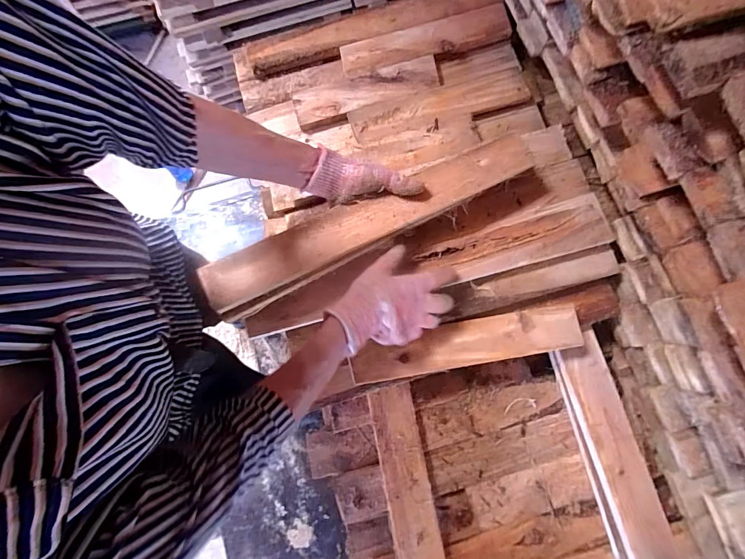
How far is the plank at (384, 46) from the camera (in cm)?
66.6
